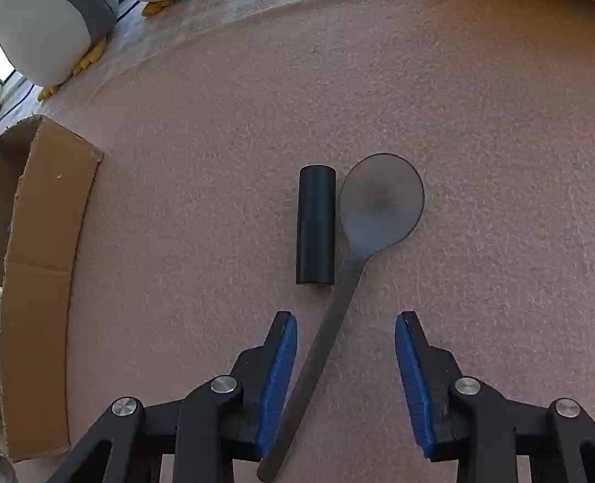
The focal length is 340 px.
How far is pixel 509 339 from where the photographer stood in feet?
0.376

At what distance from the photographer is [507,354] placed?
114 millimetres

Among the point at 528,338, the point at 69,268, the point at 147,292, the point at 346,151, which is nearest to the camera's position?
the point at 528,338

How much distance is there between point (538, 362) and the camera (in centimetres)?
10.7

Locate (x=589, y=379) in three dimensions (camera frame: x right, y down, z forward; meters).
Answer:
(0.121, 0.061, 0.096)

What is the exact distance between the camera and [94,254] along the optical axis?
21.3 centimetres

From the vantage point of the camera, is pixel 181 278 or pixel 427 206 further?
pixel 181 278

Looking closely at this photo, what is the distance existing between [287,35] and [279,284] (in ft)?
0.517

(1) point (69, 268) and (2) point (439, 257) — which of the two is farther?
(1) point (69, 268)

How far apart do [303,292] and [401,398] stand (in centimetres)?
6.4

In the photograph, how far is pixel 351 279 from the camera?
0.463ft

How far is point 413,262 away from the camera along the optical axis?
0.136m

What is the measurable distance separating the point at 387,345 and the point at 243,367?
0.232ft

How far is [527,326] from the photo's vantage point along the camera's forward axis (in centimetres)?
11.3

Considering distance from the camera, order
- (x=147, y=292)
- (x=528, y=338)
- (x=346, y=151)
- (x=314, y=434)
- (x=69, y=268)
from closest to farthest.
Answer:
(x=528, y=338), (x=314, y=434), (x=346, y=151), (x=147, y=292), (x=69, y=268)

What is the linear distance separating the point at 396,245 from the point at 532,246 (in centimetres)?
6.0

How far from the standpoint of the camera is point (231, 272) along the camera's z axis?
167 millimetres

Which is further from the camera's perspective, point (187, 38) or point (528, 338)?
point (187, 38)

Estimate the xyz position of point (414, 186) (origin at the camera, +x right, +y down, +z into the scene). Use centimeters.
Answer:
(5.0, -2.4, 13.8)

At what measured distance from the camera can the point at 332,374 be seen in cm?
13.9

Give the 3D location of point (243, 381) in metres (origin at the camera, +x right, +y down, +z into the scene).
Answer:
(-0.015, 0.035, 0.081)

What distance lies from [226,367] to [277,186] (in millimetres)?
94

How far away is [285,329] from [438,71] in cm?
14.7
